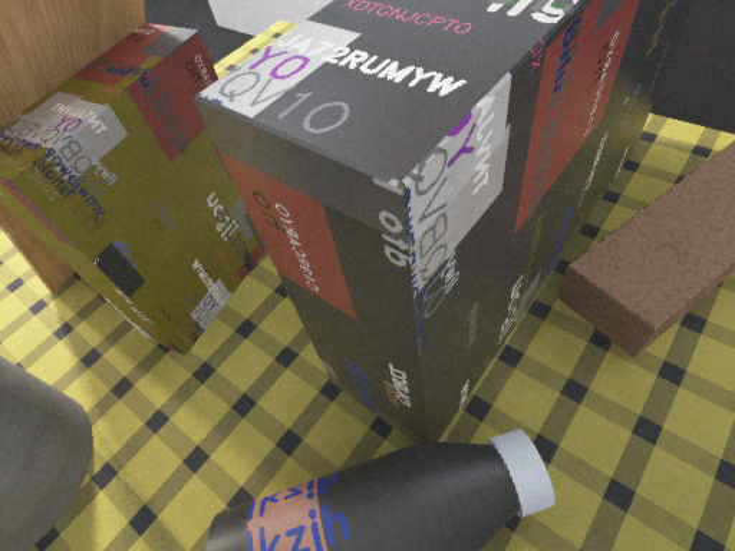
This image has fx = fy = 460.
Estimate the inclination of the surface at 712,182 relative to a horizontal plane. approx. 0°
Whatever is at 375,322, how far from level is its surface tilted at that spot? approx. 90°
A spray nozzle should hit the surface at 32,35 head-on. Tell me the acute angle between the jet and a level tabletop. approx. 32°
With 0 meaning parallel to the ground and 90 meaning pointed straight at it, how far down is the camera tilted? approx. 53°
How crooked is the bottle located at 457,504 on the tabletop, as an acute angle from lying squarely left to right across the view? approx. 16°
